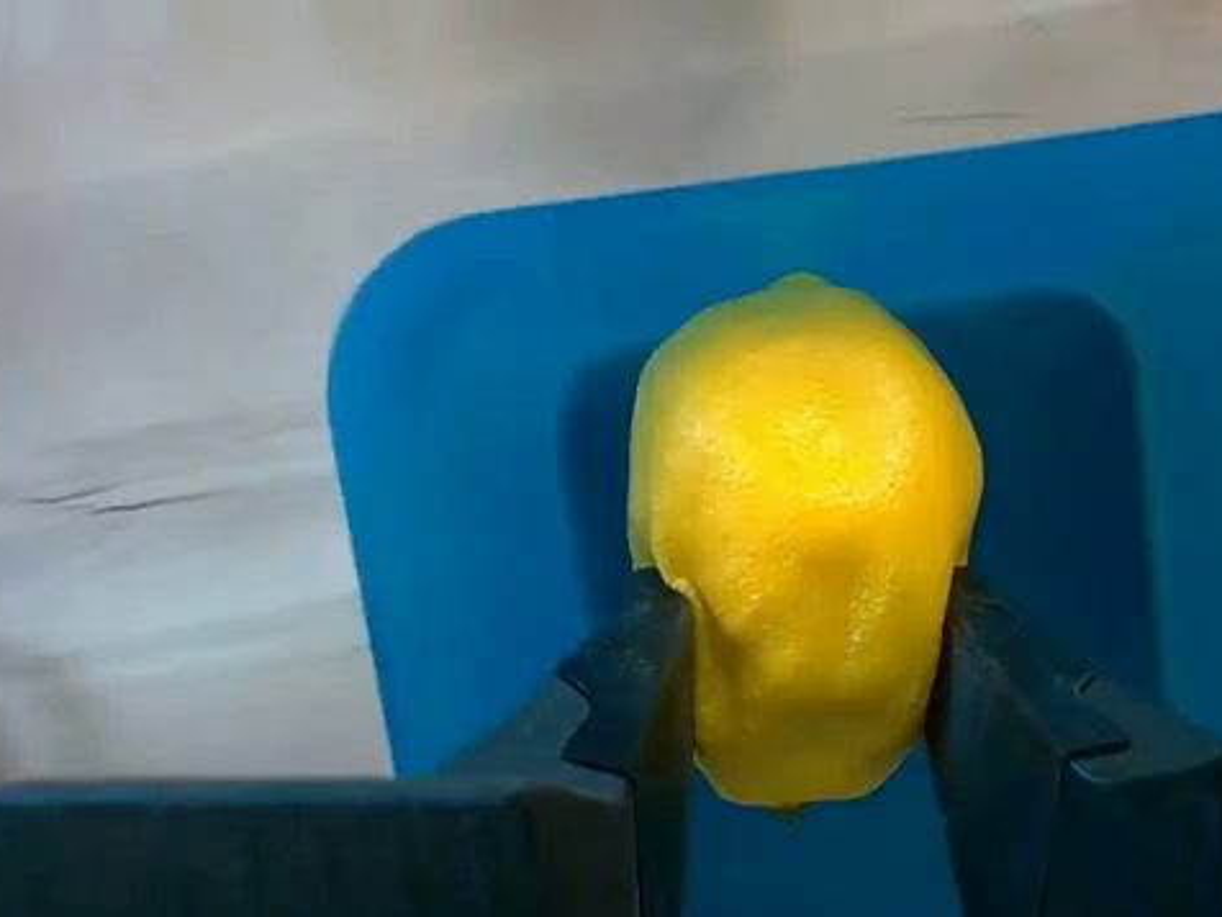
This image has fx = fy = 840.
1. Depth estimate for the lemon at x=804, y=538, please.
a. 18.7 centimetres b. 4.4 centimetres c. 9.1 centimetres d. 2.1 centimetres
c. 9.1 centimetres
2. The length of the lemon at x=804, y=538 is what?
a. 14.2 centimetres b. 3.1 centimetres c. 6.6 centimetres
c. 6.6 centimetres
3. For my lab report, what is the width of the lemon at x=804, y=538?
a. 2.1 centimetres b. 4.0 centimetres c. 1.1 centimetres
b. 4.0 centimetres
